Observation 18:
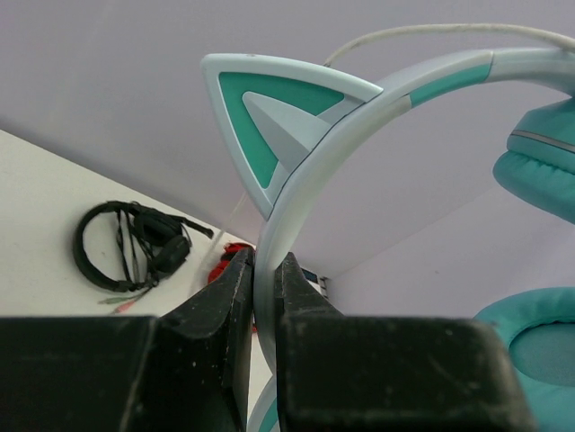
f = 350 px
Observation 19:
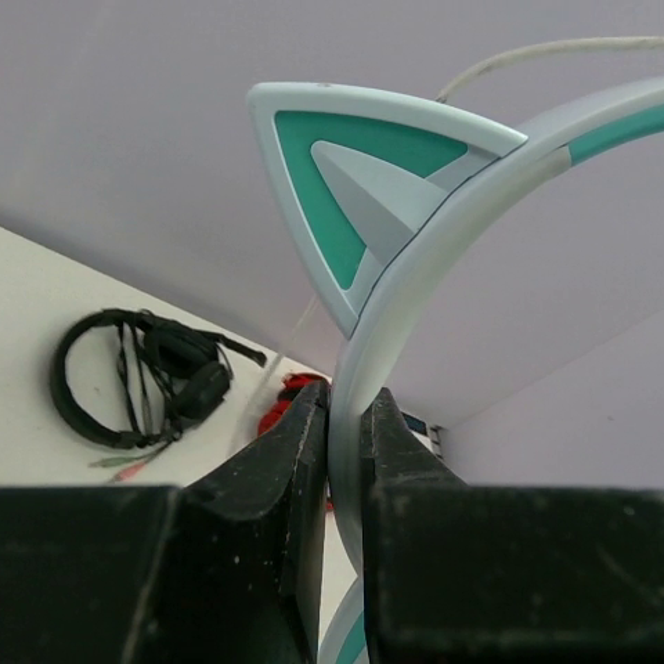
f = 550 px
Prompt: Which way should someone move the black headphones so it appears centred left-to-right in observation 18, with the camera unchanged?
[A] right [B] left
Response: A

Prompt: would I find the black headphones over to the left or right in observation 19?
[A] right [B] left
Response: B

